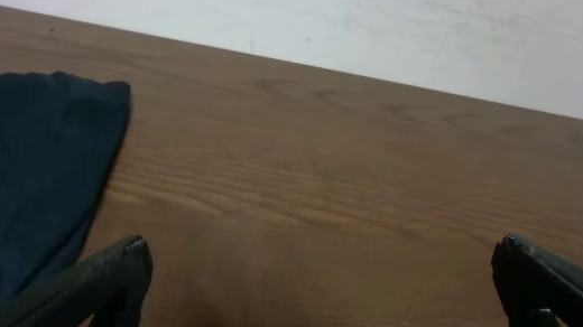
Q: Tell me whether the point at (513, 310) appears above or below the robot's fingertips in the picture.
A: The point at (513, 310) appears below the robot's fingertips in the picture.
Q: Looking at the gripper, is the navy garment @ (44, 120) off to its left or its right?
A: The answer is left.
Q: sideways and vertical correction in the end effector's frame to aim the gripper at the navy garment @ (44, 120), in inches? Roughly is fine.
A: The gripper should go 10 in left and 3 in down.
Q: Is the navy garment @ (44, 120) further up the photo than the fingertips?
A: Yes.
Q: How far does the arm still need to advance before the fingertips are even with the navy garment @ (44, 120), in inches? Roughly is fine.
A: Roughly 9 in.
